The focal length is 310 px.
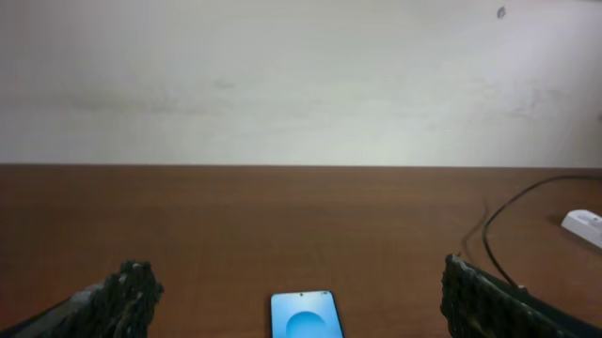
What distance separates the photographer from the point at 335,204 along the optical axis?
21.54 inches

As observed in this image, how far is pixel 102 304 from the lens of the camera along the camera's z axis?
71 millimetres

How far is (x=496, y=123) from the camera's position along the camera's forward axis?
0.685 meters

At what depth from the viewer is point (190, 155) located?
0.630 meters

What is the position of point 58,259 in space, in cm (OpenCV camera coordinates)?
(-31.1, 11.5, 38.6)

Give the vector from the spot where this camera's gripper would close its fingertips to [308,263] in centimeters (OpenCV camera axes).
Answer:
(0.9, 9.3, 31.8)

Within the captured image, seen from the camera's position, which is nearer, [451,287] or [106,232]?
[451,287]

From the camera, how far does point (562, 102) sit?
68.0 cm

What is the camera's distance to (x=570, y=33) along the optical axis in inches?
23.99

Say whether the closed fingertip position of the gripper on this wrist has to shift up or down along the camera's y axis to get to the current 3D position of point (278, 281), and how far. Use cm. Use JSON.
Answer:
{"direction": "down", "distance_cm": 10.6}

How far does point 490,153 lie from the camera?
2.366 feet

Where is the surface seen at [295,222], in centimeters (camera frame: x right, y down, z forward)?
(-1.0, 8.4, 49.1)

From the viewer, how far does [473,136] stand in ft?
2.275

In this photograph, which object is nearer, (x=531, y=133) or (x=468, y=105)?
(x=468, y=105)

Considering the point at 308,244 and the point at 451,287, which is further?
the point at 308,244

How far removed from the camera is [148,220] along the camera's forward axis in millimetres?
469

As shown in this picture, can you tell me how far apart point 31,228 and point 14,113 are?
0.258 m

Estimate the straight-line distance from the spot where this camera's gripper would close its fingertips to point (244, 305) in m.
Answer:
0.287

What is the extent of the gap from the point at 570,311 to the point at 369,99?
0.448 meters

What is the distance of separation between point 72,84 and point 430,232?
2.199ft

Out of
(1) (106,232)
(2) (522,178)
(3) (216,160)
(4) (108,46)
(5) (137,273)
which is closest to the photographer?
(5) (137,273)

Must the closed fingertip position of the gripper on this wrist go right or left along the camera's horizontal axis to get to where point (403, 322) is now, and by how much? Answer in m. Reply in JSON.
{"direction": "right", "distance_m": 0.115}

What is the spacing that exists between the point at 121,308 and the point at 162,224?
1.381ft

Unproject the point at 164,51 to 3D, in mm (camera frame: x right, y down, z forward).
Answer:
(-243, -210, 536)

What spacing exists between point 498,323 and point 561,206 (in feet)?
2.317

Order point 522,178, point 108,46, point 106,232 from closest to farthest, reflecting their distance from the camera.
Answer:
point 106,232, point 108,46, point 522,178

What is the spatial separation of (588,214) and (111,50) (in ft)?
2.882
